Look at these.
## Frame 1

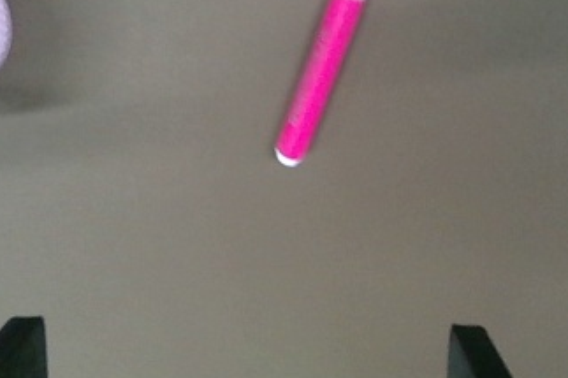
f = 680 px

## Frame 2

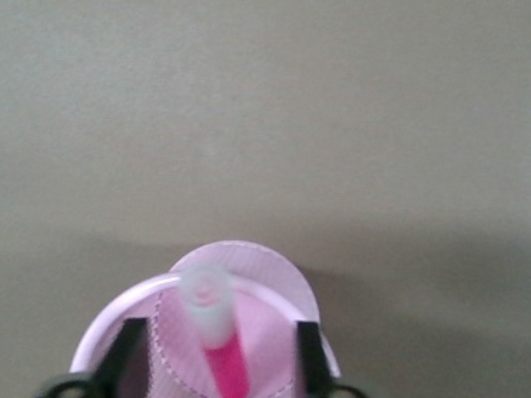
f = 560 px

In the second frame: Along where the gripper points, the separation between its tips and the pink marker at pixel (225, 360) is 1.8 inches.
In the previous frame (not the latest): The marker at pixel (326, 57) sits 7.8 inches from the gripper's fingertips.
